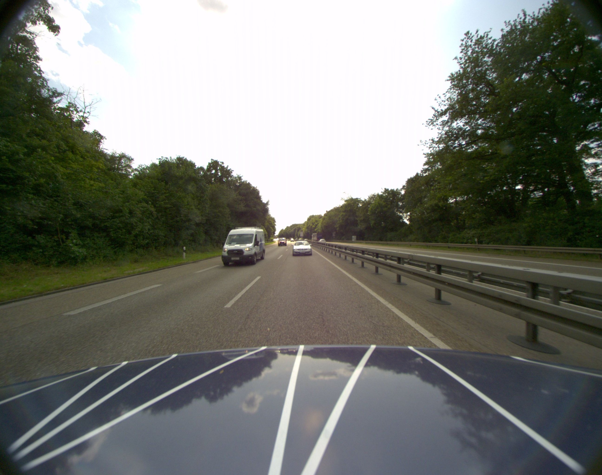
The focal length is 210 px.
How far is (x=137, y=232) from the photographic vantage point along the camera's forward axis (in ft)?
49.1

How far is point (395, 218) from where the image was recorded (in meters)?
45.4

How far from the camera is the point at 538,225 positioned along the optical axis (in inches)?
677

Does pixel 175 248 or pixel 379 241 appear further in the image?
pixel 379 241

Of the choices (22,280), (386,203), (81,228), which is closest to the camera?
(22,280)

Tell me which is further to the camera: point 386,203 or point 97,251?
point 386,203

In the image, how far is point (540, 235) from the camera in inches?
663

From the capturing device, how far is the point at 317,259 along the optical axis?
55.7ft

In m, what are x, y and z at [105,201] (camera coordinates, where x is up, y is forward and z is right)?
(2.30, 12.72, -11.81)

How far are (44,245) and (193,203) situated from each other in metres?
15.1

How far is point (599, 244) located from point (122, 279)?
94.1 feet

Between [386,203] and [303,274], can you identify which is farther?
[386,203]

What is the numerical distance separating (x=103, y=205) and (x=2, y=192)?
4.22 metres

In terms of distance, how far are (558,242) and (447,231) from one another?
1251 centimetres

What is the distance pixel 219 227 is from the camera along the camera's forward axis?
2892 cm

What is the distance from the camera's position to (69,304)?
625 centimetres

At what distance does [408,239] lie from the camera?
3736 cm

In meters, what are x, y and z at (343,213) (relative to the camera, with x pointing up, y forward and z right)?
(8.32, 67.74, 13.34)

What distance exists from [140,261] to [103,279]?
5.74m

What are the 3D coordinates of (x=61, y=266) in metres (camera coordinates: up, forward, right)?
(-1.30, 10.39, -11.85)

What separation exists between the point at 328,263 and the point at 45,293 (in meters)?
12.5

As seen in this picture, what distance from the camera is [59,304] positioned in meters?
6.28

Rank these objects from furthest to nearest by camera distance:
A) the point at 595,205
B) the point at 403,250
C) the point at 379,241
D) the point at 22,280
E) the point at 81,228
the point at 379,241 > the point at 403,250 > the point at 595,205 > the point at 81,228 > the point at 22,280
